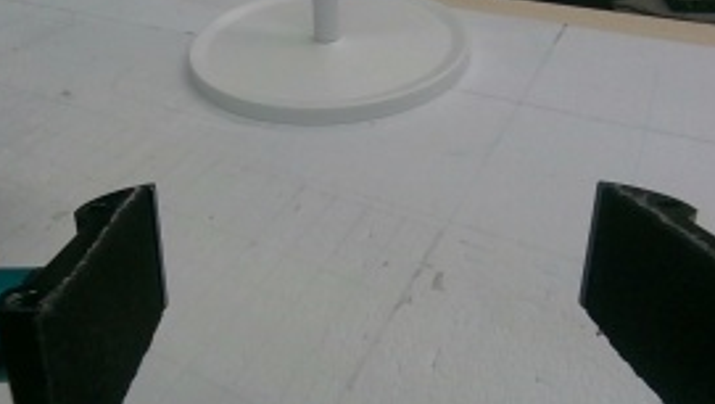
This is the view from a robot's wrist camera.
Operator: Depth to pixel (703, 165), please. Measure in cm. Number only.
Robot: 31.4
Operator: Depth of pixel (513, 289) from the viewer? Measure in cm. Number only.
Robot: 25.1
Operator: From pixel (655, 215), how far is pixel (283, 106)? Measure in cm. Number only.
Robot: 28.7
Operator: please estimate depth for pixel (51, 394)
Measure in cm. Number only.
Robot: 6.2
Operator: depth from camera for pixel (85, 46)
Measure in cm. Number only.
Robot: 46.2
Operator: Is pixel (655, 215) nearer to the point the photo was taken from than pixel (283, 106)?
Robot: Yes.
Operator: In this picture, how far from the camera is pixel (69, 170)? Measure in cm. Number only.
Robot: 32.6
